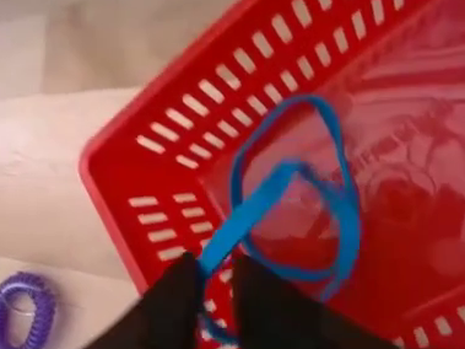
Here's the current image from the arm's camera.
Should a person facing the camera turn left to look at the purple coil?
No.
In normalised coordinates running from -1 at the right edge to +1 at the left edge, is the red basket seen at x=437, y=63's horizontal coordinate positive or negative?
Negative.
